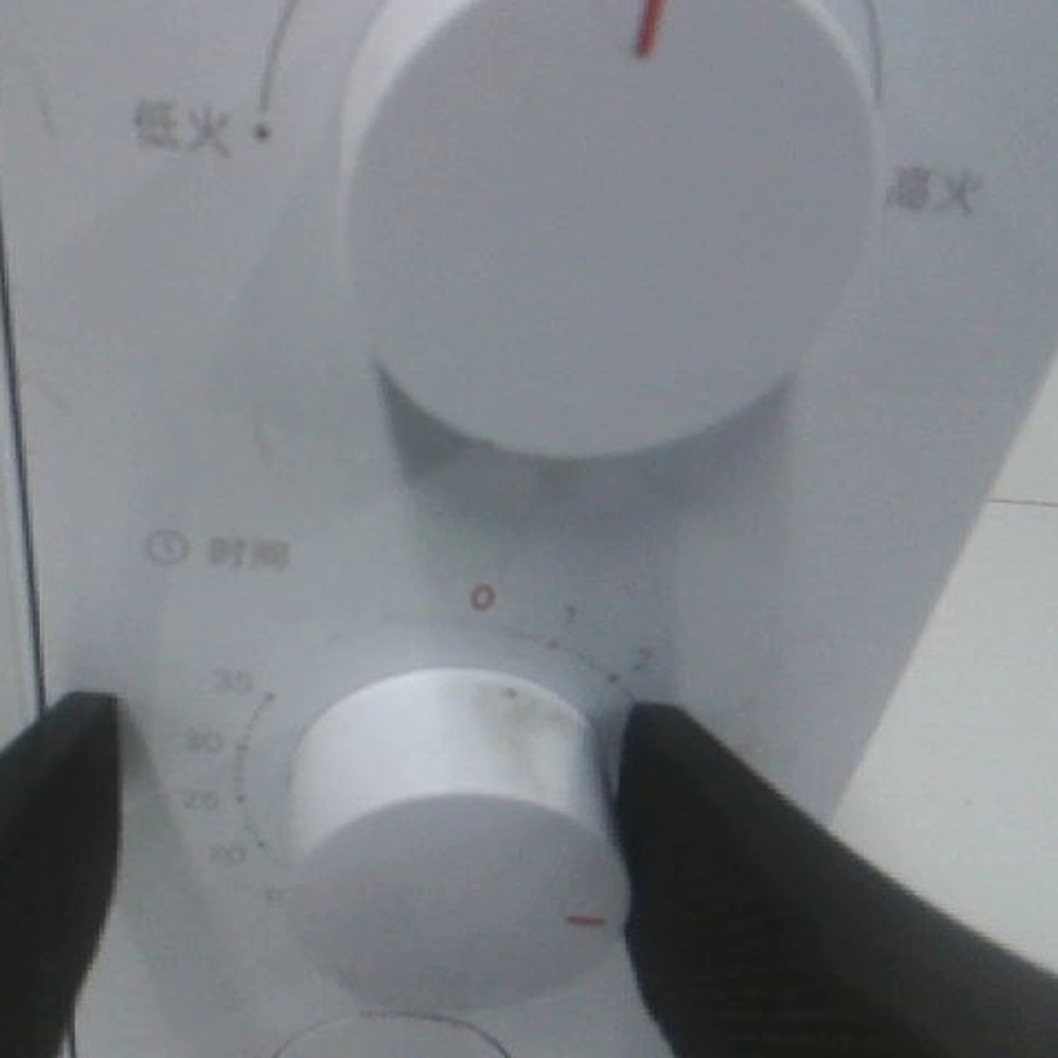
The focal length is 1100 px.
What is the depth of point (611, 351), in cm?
8.0
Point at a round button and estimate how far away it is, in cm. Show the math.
Position in the image: (602, 241)
Endpoints: (342, 228), (871, 228)
Size in the image = 871 - 342 = 529 px
Real size ≈ 3.6 cm
Distance from the camera = focal length * real size / size in the image = 1100 * 3.6 / 529 = 7.5 cm
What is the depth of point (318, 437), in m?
0.10
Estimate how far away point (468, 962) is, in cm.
11.9
